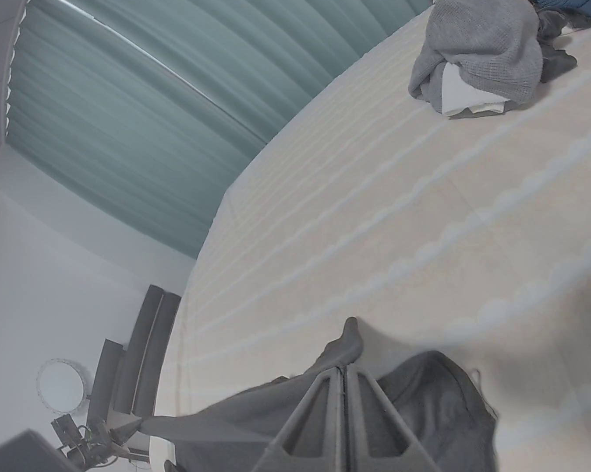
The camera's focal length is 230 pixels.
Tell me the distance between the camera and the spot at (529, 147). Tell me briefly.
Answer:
Approximately 5.3 inches.
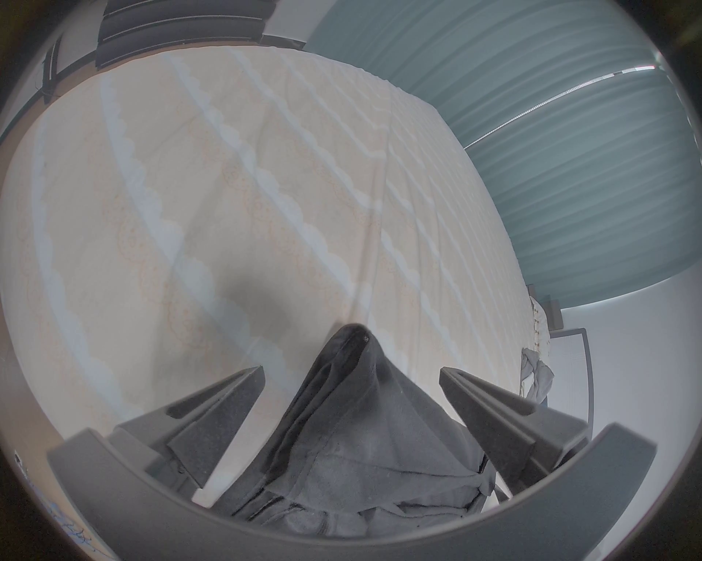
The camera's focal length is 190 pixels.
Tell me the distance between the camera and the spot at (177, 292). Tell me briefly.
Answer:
Approximately 3.0 inches.
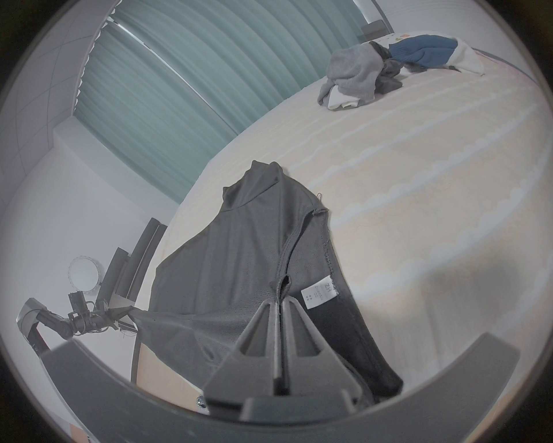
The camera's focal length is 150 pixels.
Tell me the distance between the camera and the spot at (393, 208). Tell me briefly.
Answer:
Approximately 4.8 inches.
